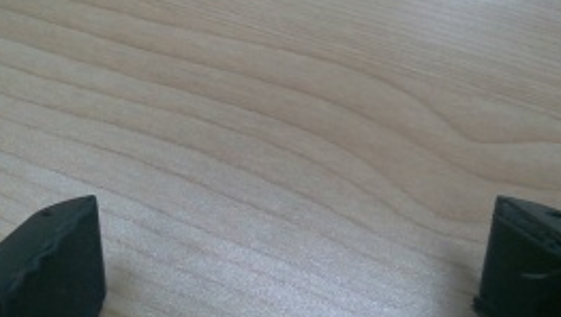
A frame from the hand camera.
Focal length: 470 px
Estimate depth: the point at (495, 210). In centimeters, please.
~8.5 cm
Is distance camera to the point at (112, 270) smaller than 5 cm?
no
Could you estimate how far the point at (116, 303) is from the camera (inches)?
~3.8 in
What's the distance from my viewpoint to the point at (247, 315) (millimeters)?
~97 mm
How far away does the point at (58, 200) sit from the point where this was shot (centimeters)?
~10.9 cm
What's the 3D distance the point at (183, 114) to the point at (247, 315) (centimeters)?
~5.6 cm
